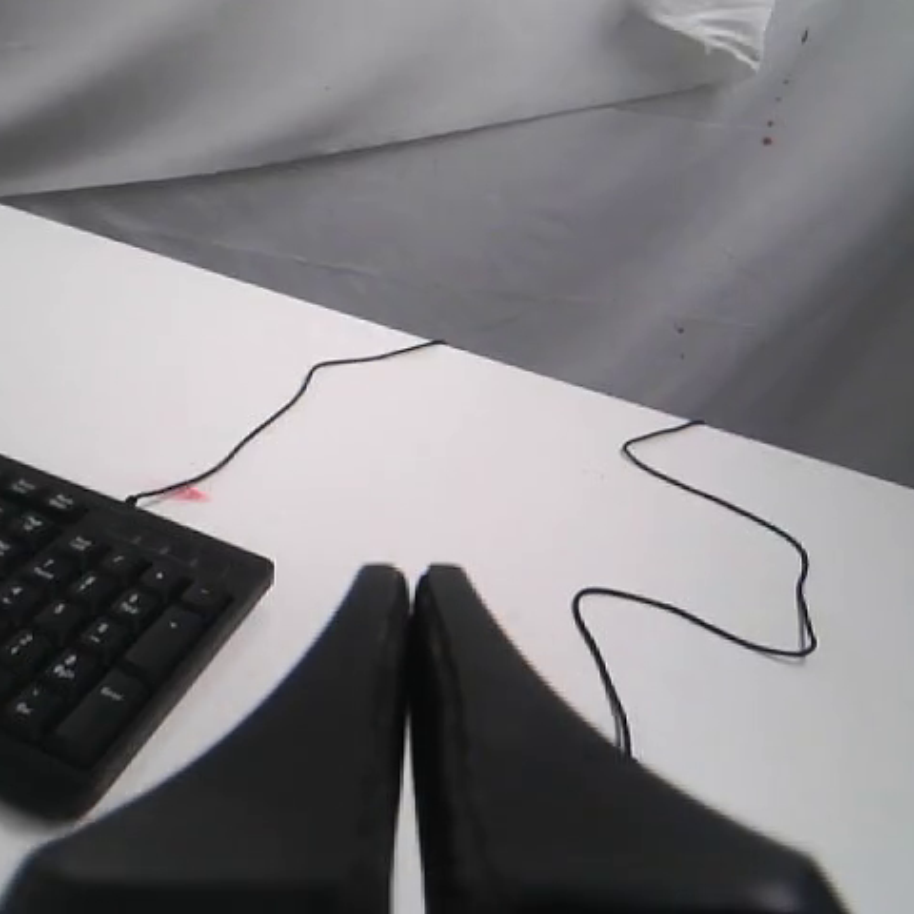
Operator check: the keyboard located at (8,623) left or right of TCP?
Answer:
left
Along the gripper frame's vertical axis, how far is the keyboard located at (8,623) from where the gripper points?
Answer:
11.5 cm down.
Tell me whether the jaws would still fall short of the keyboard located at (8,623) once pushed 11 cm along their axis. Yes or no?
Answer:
Yes.
